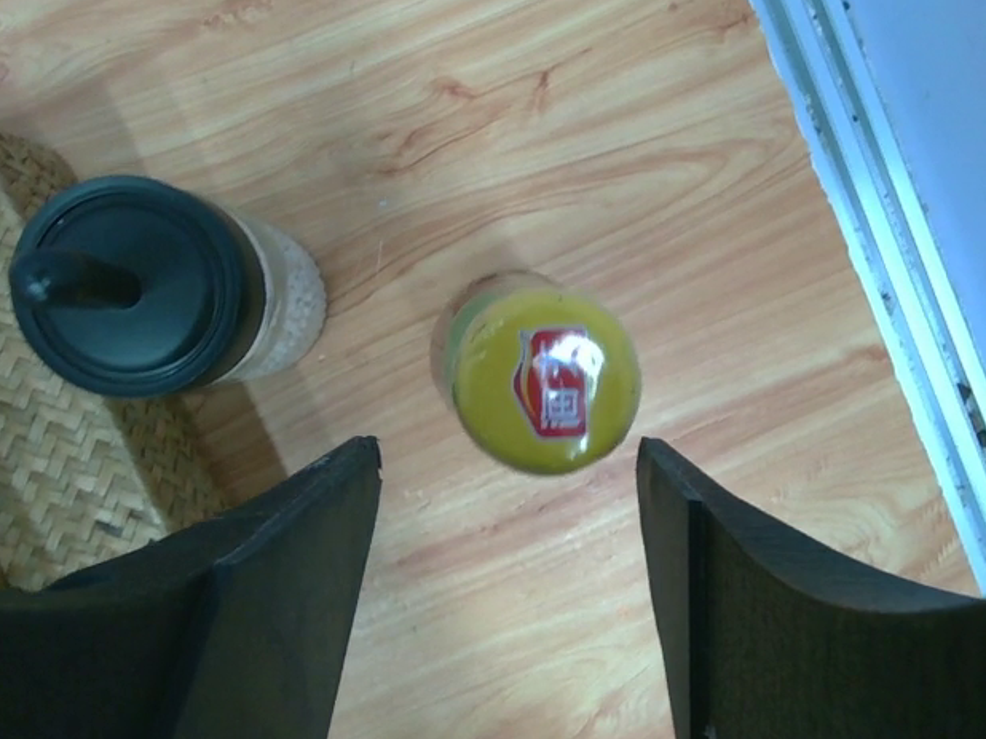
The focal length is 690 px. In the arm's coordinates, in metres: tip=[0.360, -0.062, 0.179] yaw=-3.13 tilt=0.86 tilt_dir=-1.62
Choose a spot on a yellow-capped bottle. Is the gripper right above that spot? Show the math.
Yellow-capped bottle: pixel (540, 380)
Spot straight below the gripper: (505, 454)
Offset right in the picture: about 0.004 m
Offset up in the picture: about 0.017 m
Picture right, in the arm's axes = (cos(yaw), sin(yaw)) = (cos(-3.13), sin(-3.13)) = (-1.000, -0.012)
Picture up, in the arm's axes = (-sin(yaw), cos(yaw)) = (0.012, -1.000)
Move = offset right * picture right + offset up * picture up = 0.004 * (-1.000, -0.012) + 0.017 * (0.012, -1.000) = (-0.004, -0.017) m
Goal = tip + move = (0.360, -0.062) + (-0.004, -0.017) = (0.356, -0.079) m
Length of the move = sqrt((-0.004)^2 + (-0.017)^2) = 0.017 m
Lined up (within 0.02 m)? 0.017 < 0.02, so yes
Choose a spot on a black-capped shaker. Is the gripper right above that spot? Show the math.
Black-capped shaker: pixel (126, 283)
Spot straight below the gripper: (505, 454)
Offset right in the picture: about -0.097 m
Offset up in the picture: about 0.039 m
Picture right, in the arm's axes = (cos(yaw), sin(yaw)) = (cos(-3.13), sin(-3.13)) = (-1.000, -0.012)
Picture up, in the arm's axes = (-sin(yaw), cos(yaw)) = (0.012, -1.000)
Move = offset right * picture right + offset up * picture up = -0.097 * (-1.000, -0.012) + 0.039 * (0.012, -1.000) = (0.097, -0.038) m
Goal = tip + move = (0.360, -0.062) + (0.097, -0.038) = (0.457, -0.100) m
Length of the move = sqrt(0.097^2 + (-0.038)^2) = 0.104 m
Lined up (within 0.02 m)? 0.104 >= 0.02, so no
